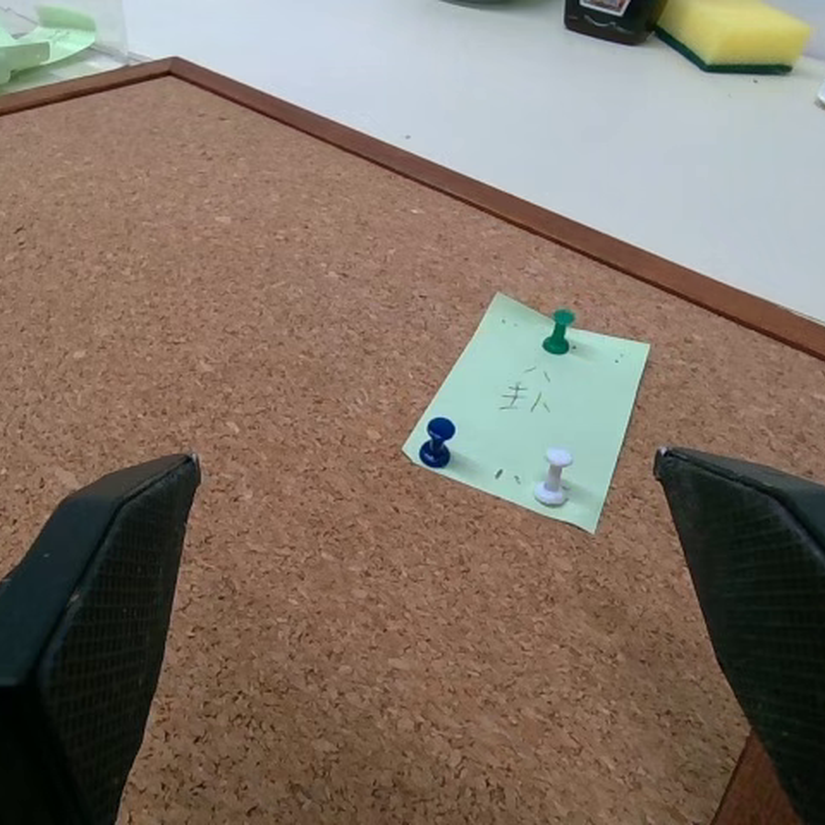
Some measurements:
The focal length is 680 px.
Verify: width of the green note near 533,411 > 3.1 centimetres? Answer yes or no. yes
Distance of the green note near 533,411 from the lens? roughly 18.8 centimetres
